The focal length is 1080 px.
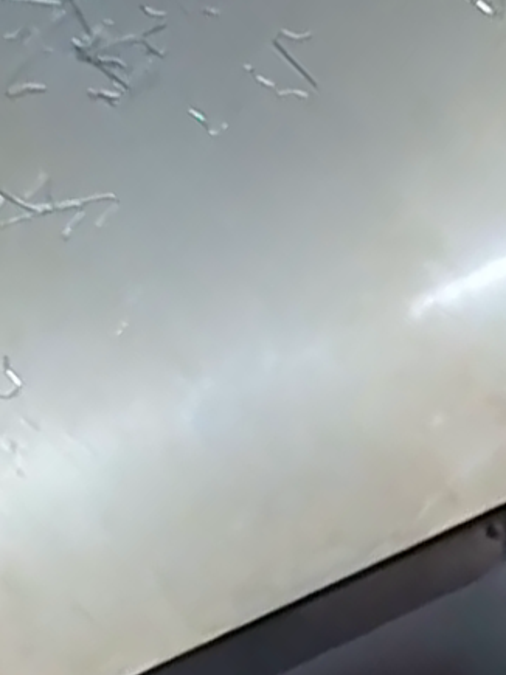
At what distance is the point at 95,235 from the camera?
39.2 cm

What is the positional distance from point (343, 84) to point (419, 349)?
0.390 ft

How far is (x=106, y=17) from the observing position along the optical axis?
0.442 m

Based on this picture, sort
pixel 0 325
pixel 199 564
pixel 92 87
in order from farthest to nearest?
1. pixel 92 87
2. pixel 0 325
3. pixel 199 564

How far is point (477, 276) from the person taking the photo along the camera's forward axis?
38.4cm

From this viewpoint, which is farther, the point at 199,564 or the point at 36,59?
the point at 36,59

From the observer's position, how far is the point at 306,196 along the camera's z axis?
1.319 feet

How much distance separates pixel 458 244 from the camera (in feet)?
1.281

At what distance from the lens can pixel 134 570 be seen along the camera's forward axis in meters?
0.329

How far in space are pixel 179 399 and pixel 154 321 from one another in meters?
0.032

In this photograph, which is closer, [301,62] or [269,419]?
[269,419]

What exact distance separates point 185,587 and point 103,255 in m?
0.127

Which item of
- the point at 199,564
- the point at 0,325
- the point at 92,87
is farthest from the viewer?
the point at 92,87

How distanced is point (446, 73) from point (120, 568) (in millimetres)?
231

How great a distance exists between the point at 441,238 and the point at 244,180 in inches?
2.94

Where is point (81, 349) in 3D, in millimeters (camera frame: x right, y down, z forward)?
(-59, 4, 368)

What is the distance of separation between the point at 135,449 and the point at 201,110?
0.145 metres

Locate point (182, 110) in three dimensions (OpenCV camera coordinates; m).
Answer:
(-0.028, -0.088, 0.420)

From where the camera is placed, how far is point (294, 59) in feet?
1.412

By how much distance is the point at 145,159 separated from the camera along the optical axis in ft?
1.342

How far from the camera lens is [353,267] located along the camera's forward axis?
15.18 inches

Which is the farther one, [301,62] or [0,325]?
[301,62]

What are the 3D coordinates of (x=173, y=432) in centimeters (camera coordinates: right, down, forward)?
(-2.6, 3.1, 35.2)
